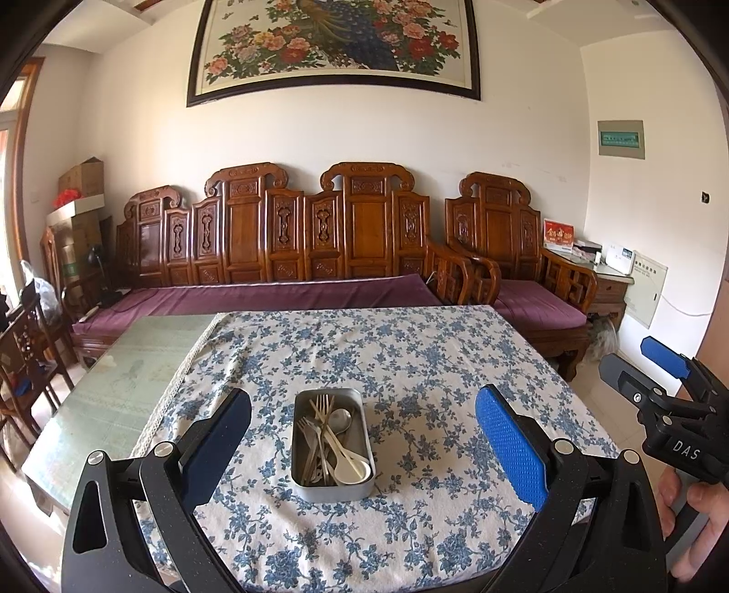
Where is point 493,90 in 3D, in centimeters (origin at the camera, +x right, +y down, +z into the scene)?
(82.0, -139.7, 122.9)

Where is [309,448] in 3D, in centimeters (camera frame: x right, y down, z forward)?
(-9.4, 23.6, 43.4)

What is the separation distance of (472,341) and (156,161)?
2023mm

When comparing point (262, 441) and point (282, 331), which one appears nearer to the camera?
point (262, 441)

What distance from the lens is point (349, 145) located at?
1.38 meters

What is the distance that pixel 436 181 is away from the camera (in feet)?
4.88

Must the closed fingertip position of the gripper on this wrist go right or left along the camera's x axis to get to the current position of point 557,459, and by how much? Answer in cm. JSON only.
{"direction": "right", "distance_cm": 5.9}

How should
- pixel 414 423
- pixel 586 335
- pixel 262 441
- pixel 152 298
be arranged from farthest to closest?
pixel 152 298
pixel 586 335
pixel 414 423
pixel 262 441

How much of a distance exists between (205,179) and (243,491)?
65.86 inches

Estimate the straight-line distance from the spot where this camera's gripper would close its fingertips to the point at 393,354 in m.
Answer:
0.59

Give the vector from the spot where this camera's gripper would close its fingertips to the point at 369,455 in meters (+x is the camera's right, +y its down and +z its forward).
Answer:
(0.008, 0.182, 0.251)

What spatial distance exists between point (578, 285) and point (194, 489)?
1.71m

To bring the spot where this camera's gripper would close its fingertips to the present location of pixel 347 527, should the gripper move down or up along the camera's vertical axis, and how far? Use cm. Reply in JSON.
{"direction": "down", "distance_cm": 27.2}

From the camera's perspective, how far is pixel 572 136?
1338 millimetres

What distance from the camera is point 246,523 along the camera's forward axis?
295 millimetres

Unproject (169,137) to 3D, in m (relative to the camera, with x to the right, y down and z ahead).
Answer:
(-1.235, -1.094, 1.202)

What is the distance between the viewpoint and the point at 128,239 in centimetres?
136.2

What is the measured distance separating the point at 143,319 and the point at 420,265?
4.626 feet

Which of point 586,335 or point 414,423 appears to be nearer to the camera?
point 414,423

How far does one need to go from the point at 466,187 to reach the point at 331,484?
5.343ft

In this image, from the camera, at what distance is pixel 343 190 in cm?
143.8

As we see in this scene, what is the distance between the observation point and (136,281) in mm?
1427

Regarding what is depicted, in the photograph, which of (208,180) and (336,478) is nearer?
(336,478)

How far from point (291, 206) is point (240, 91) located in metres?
0.83

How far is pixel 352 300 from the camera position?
1268 millimetres

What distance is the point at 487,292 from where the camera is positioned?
1090mm

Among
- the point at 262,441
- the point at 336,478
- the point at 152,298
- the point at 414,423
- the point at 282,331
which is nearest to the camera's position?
the point at 336,478
